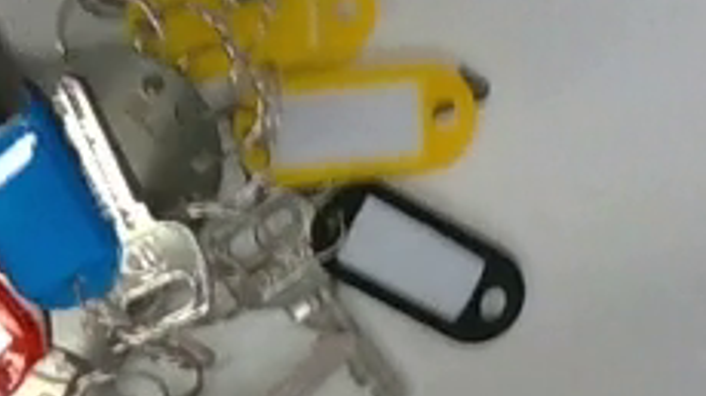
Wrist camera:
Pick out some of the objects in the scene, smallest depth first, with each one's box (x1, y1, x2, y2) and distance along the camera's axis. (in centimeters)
1. yellow key tag: [246, 61, 479, 187], 24.2 cm
2. silver metal key: [52, 74, 215, 344], 24.5 cm
3. silver metal key: [200, 187, 325, 310], 24.5 cm
4. black key tag: [313, 184, 525, 344], 24.6 cm

